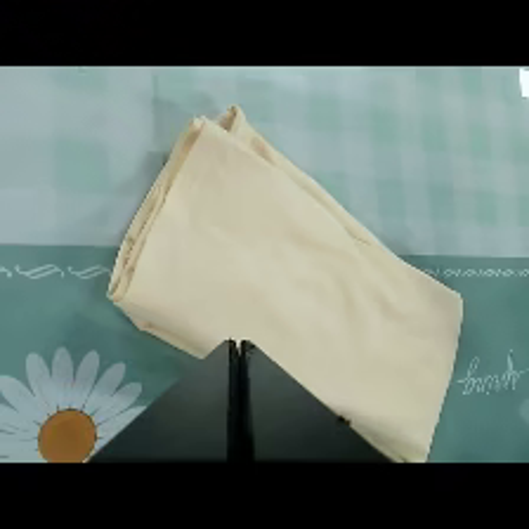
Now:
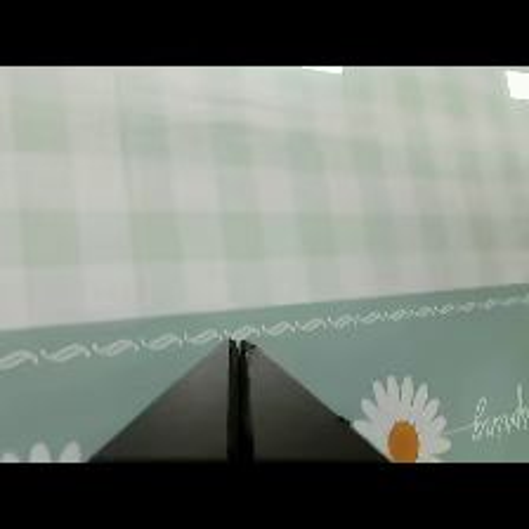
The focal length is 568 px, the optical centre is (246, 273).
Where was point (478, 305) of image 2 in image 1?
[478, 273]
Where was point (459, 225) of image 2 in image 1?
[465, 196]
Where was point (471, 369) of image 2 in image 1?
[467, 330]
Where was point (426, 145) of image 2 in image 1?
[439, 117]
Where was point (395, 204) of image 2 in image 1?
[407, 170]
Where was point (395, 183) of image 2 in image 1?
[408, 150]
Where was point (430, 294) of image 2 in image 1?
[434, 257]
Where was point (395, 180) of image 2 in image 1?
[408, 148]
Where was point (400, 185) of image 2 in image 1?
[412, 153]
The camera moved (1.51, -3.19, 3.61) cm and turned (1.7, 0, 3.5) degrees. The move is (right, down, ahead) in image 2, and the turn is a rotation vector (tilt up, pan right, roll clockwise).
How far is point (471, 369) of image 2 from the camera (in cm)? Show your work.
In image 1: (467, 330)
Lens distortion: small
Corrected for the turn = (467, 330) rotated by (-1.7, 0, -3.5) degrees = (471, 333)
Parallax in y = 333 - 369 = -36 px
Pixels from centre = 333 - 273 = 60 px
Depth = (focal length * move down - pixels from centre * move ahead) / parallax = (568 * (-3.19) - 60 * 3.61) / (-36) = (-1811.92 - 216.6) / (-36) = -2028.52 / (-36) = 56.3 cm
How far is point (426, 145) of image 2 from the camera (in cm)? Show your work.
In image 1: (439, 117)
Lens distortion: small
Corrected for the turn = (439, 117) rotated by (-1.7, 0, -3.5) degrees = (428, 124)
Parallax in y = 124 - 145 = -21 px
Pixels from centre = 124 - 273 = -149 px
Depth = (focal length * move down - pixels from centre * move ahead) / parallax = (568 * (-3.19) - (-149) * 3.61) / (-21) = (-1811.92 - (-537.89)) / (-21) = -1274.03 / (-21) = 60.7 cm
